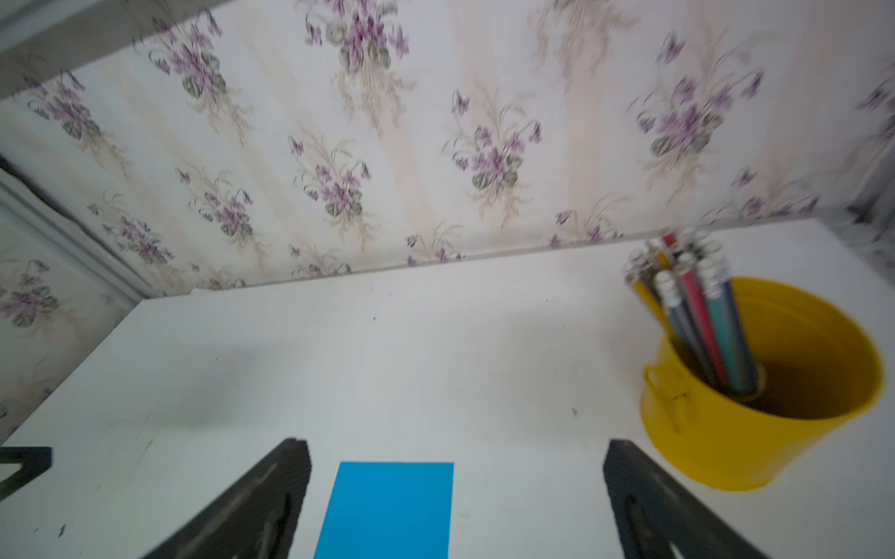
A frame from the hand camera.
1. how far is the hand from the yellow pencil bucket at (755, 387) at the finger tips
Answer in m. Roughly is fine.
About 0.21 meters from the yellow pencil bucket at (755, 387).
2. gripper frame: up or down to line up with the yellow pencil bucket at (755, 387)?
In the gripper frame, pointing straight at the yellow pencil bucket at (755, 387) requires the gripper to move down.
